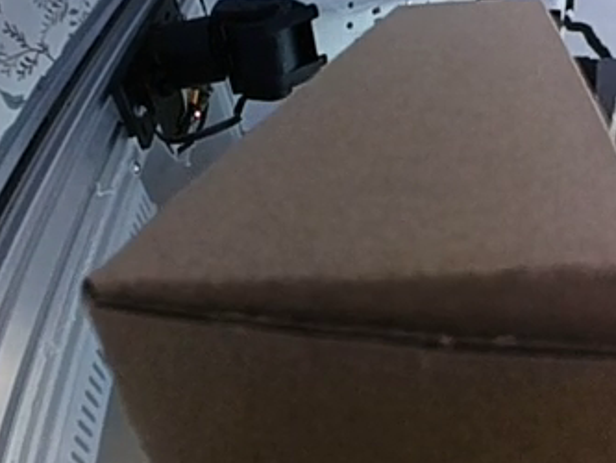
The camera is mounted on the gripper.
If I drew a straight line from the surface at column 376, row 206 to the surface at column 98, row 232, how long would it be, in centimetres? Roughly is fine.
40cm.
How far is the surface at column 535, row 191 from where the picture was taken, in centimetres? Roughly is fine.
6cm.
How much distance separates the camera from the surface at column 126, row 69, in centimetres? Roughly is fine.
49cm.
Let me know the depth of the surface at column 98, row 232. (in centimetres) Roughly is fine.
43cm.
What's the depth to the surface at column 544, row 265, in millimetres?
47mm.
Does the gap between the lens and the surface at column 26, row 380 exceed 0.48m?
Nope.
